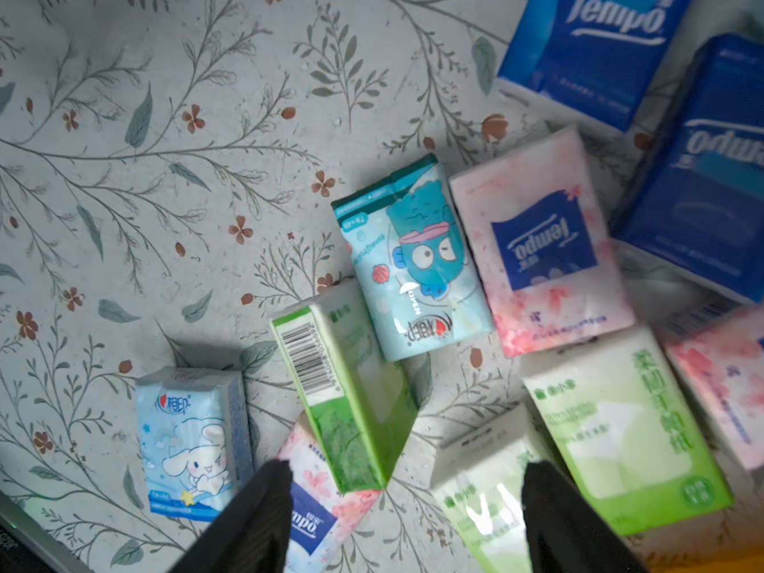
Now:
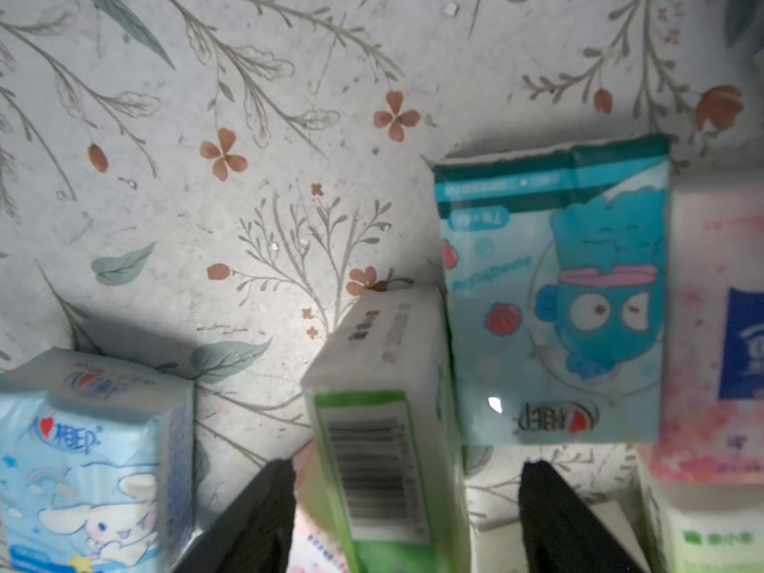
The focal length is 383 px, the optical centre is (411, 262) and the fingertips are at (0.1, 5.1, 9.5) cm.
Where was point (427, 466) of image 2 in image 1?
[332, 348]
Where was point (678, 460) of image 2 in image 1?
[509, 339]
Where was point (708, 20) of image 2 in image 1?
[470, 85]
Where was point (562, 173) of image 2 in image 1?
[387, 186]
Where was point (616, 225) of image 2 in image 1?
[419, 205]
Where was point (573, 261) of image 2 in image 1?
[404, 230]
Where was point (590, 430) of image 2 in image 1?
[449, 331]
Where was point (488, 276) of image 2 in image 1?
[366, 251]
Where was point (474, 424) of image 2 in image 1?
[386, 345]
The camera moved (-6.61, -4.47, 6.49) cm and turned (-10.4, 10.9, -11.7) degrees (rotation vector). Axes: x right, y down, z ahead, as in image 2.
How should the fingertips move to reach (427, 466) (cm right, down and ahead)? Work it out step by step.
Same point in image 1: (332, 348)
Lens distortion: small
Without the rotation = (332, 348) rotated by (10.4, -10.9, 11.7) degrees = (245, 254)
Parallax in y = 254 − 466 = -212 px
Pixels from centre = 254 − 262 = -8 px
Depth = (focal length × move down − pixels from centre × move ahead) ÷ parallax = (383 × (-4.47) − (-8) × 6.49) ÷ (-212) = (-1712.01 − (-51.92)) ÷ (-212) = -1660.09 ÷ (-212) = 7.8 cm
Right of the camera ≈ 0.3 cm
Down from the camera ≈ 3.9 cm
Offset = (right, down, depth) − fingertips = (0.3, 3.9, 7.8) − (0.1, 5.1, 9.5) = (0.2, -1.2, -1.7) cm
Is that point where the fingertips would close? maybe
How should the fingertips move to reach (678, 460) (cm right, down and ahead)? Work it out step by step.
Same point in image 1: (509, 339)
Lens distortion: small
Without the rotation = (509, 339) rotated by (10.4, -10.9, 11.7) degrees = (423, 278)
Parallax in x = 423 − 678 = -255 px
Pixels from centre = 423 − 411 = 12 px
Depth = (focal length × move right − pixels from centre × move ahead) ÷ parallax = (383 × (-6.61) − 12 × 6.49) ÷ (-255) = (-2531.63 − 77.88) ÷ (-255) = -2609.51 ÷ (-255) = 10.2 cm
Right of the camera ≈ 7.2 cm
Down from the camera ≈ 5.0 cm
Offset = (right, down, depth) − fingertips = (7.2, 5.0, 10.2) − (0.1, 5.1, 9.5) = (7.1, -0.1, 0.7) cm
Is that point where the fingertips would close? no
